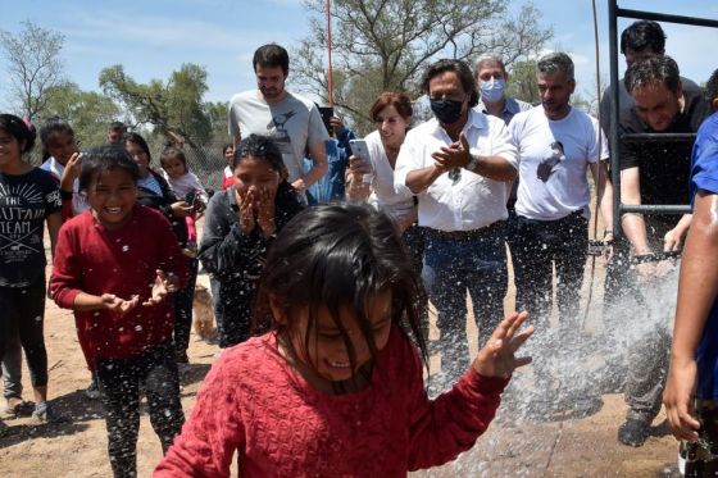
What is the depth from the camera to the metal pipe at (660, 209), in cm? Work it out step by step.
Edges: (620, 209), (691, 209)
Real size across the line of sight ≈ 27.9 cm
Apparent size = 691 − 620 = 71 px
Focal length ≈ 740 px
Depth = focal length × real size ÷ apparent size = 740 × 27.9 ÷ 71 = 290.8 cm
